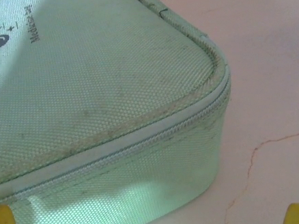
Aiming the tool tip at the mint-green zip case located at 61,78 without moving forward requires 42 millimetres to the left and 33 millimetres up.
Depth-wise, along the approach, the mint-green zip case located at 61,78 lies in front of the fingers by 56 millimetres.
